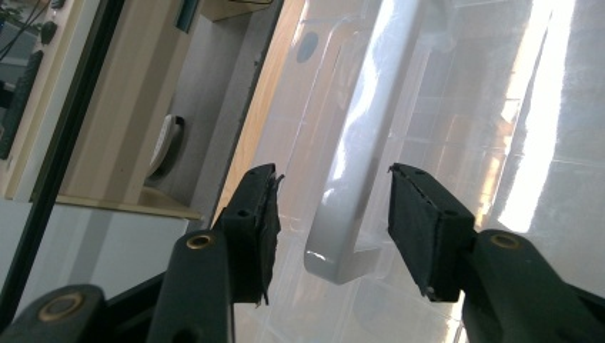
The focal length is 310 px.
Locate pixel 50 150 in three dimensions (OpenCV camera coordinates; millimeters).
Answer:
(-871, -70, 1059)

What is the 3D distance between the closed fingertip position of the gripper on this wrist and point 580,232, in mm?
201

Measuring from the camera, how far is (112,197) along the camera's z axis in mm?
1256

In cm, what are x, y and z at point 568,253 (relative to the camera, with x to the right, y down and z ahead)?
(18.0, 5.6, 20.8)

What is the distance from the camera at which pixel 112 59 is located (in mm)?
1167

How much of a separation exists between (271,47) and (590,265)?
18.72 inches

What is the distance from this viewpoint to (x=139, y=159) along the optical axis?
4.283ft

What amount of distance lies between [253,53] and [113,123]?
0.750 m

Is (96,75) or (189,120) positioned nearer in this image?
(96,75)

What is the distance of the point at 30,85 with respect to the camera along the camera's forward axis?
1.170 metres

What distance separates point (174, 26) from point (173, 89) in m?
0.260

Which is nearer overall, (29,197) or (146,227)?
(29,197)

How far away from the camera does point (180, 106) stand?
6.418ft

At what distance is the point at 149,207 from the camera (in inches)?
53.47

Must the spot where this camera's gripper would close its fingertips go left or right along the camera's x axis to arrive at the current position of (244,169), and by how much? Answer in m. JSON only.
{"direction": "left", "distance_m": 0.101}

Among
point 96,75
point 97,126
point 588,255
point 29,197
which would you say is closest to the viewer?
point 588,255

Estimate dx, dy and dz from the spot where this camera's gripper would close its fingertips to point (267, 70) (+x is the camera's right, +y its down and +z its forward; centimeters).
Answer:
(-6.8, -17.2, 39.4)

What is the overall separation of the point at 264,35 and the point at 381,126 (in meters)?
1.628

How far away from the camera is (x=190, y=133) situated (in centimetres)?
181.0

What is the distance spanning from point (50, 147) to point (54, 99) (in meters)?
0.167

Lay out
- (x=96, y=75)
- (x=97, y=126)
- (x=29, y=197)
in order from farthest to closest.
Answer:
(x=97, y=126) > (x=29, y=197) > (x=96, y=75)

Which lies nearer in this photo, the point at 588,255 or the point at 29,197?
the point at 588,255

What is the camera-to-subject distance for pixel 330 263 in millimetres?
97

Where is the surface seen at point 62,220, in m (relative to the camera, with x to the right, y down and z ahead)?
(-0.882, 0.181, 1.123)

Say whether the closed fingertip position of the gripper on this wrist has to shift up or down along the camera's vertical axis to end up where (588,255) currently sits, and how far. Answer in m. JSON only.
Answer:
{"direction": "down", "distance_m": 0.048}

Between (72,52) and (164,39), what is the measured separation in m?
0.348

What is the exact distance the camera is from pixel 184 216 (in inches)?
58.29
